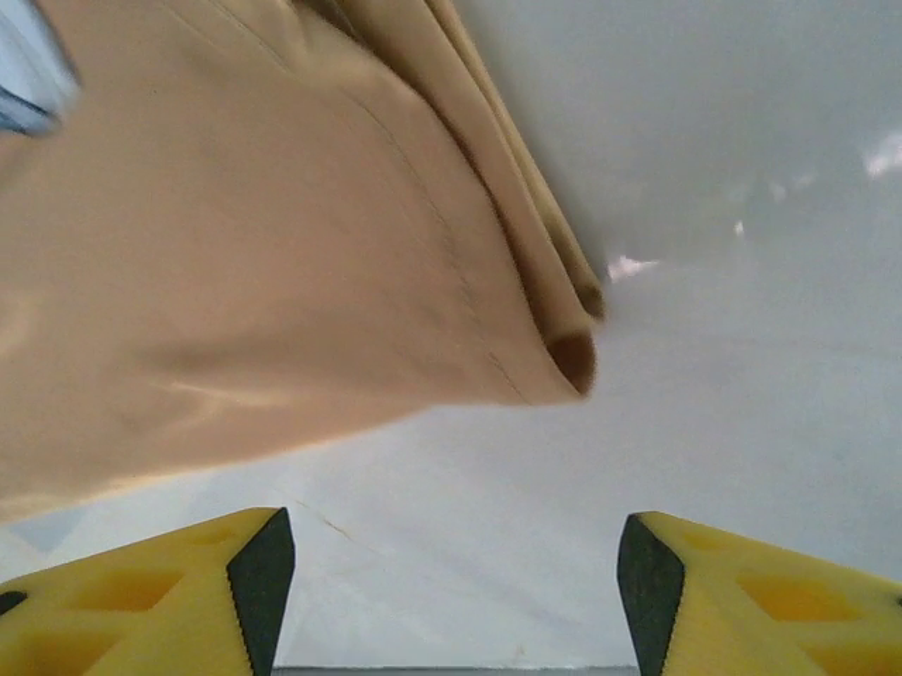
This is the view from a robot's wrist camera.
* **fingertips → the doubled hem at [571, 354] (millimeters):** 45
